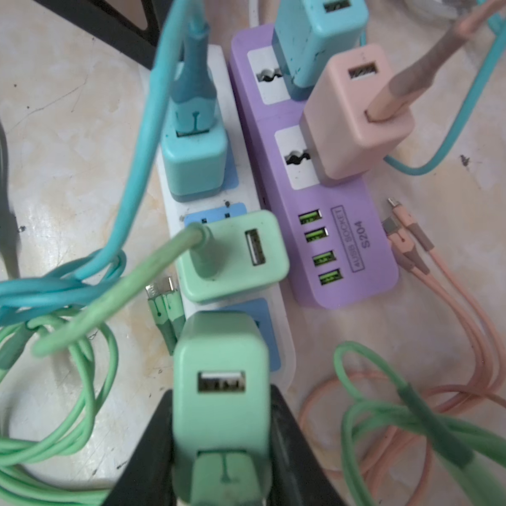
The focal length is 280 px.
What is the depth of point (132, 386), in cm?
16.2
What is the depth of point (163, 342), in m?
0.17
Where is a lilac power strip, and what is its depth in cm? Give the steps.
Pixel: (340, 255)
Opposite edges: (252, 28), (354, 302)
Size in the image = √((354 - 252)² + (302 - 28)²) = 292 px
Real size ≈ 15.7 cm
Depth = focal length × real size / size in the image = 280 × 15.7 / 292 = 15.1 cm
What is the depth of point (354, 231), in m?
0.15
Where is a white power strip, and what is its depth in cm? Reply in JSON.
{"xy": [262, 302], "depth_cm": 14.4}
